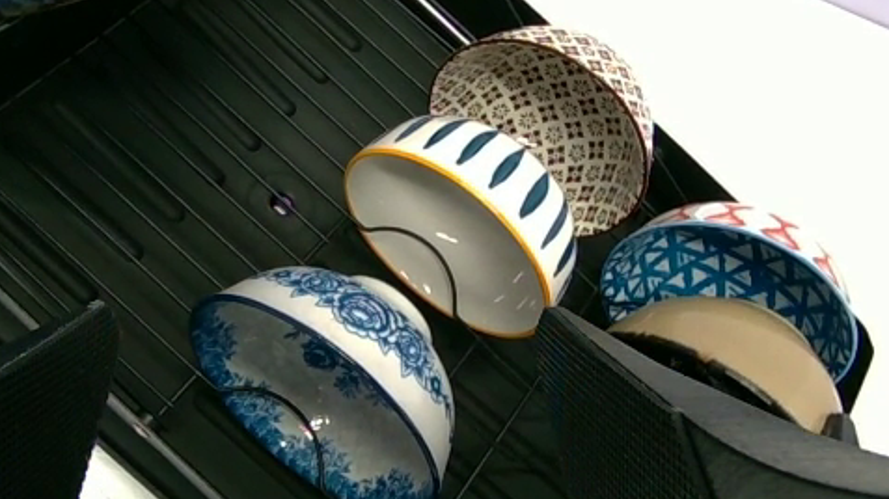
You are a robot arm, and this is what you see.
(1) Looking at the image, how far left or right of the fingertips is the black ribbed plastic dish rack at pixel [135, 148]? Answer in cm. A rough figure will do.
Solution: 11 centimeters left
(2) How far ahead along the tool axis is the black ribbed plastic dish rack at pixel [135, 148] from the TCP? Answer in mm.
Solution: About 188 millimeters
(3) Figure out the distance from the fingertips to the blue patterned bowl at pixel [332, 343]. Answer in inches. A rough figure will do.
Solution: About 4 inches
